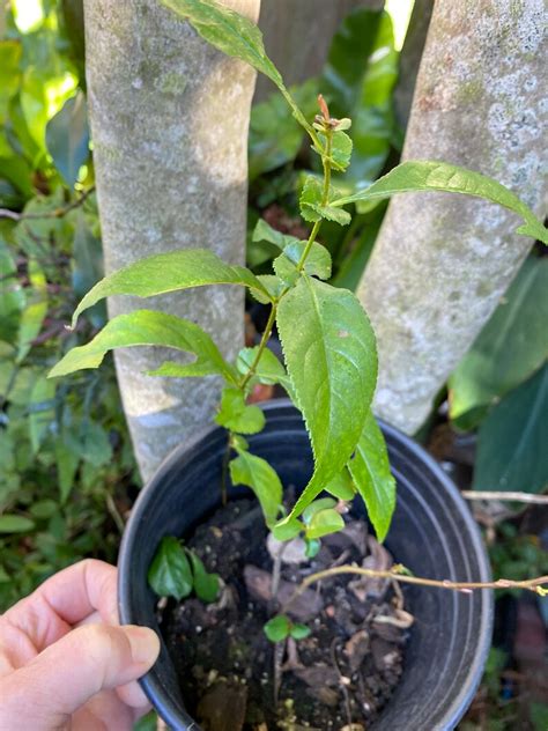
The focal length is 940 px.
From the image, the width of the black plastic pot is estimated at 168 millimeters.
